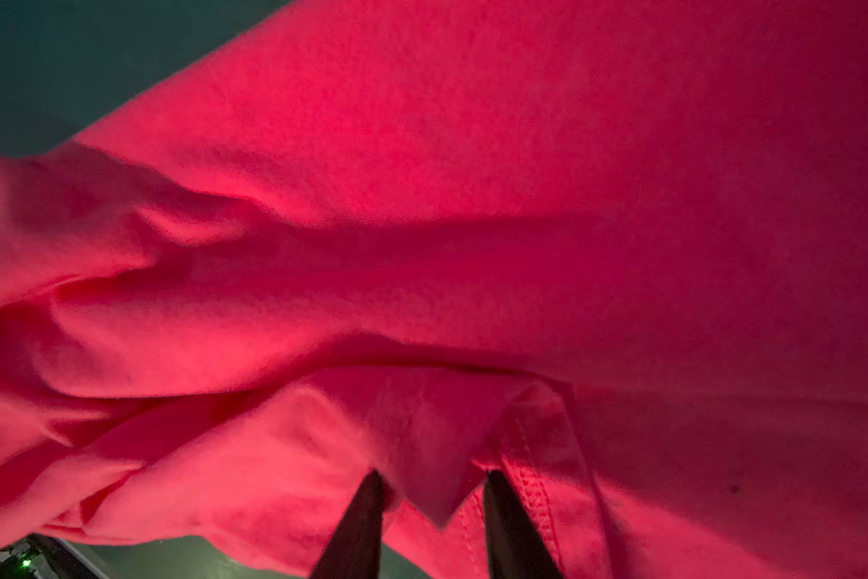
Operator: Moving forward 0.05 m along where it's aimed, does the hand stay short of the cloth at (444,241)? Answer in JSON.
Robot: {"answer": false}
